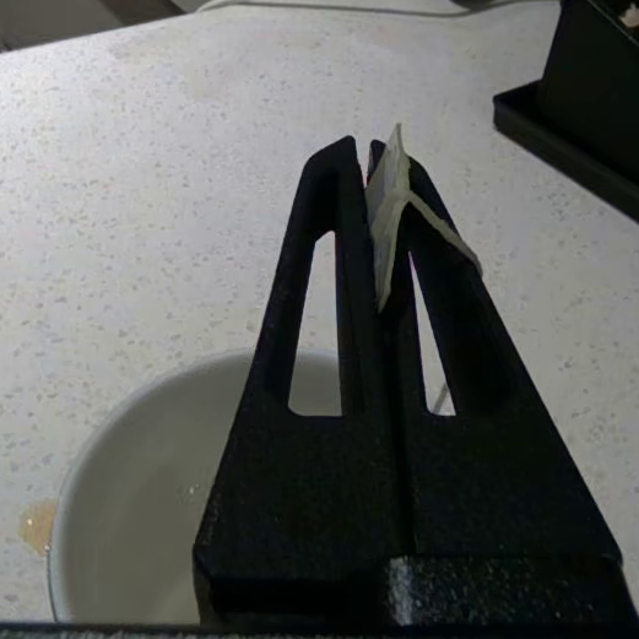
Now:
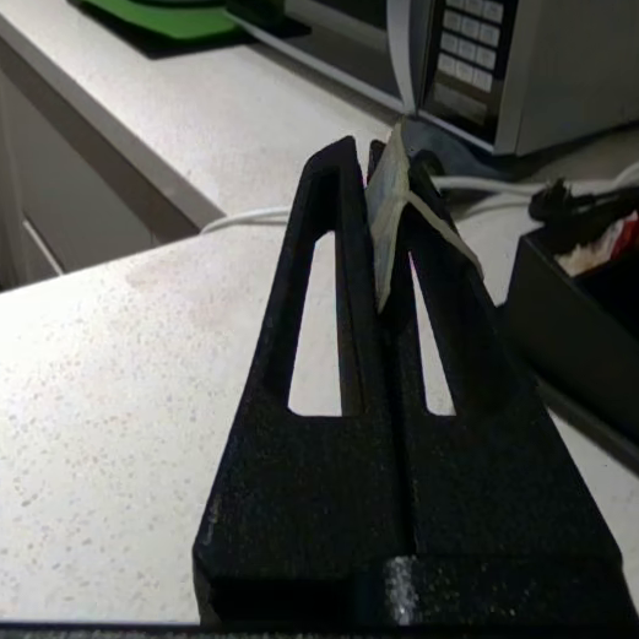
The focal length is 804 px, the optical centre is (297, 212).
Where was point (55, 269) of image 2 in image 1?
hidden
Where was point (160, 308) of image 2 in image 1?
[147, 79]
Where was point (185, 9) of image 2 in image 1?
out of view
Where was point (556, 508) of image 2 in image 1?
on the gripper
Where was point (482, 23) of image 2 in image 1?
out of view
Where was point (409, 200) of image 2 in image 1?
on the gripper
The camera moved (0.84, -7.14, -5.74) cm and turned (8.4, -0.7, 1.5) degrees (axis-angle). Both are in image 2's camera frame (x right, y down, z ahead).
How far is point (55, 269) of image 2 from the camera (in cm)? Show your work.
Same point in image 1: hidden, so can't triangulate
Estimated depth ≈ 132.5 cm
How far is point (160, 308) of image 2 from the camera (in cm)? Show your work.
Same point in image 1: (147, 79)
Lens distortion: small
Corrected for the turn = (147, 79) rotated by (-8.4, 0.7, -1.5) degrees = (157, 202)
Shift in y = 202 − 308 = -106 px
Pixels from centre = 202 − 212 = -10 px
Depth = (focal length × move down − pixels from centre × move ahead) / shift = (804 × (-7.14) − (-10) × (-5.74)) / (-106) = (-5740.56 − 57.4) / (-106) = -5797.96 / (-106) = 54.7 cm
